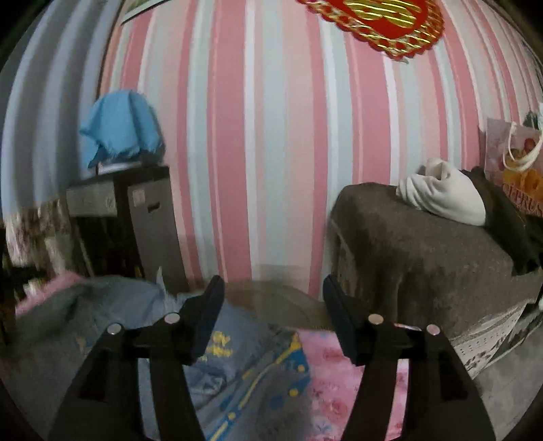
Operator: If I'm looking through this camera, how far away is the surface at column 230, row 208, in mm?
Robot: ~796 millimetres
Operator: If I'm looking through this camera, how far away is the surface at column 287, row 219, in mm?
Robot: ~778 millimetres
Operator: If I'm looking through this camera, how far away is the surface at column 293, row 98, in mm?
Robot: ~642 millimetres
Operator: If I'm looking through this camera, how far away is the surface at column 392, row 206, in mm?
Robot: ~545 millimetres
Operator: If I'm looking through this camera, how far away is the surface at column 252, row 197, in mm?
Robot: ~771 millimetres
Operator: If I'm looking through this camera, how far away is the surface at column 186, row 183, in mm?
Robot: ~789 millimetres
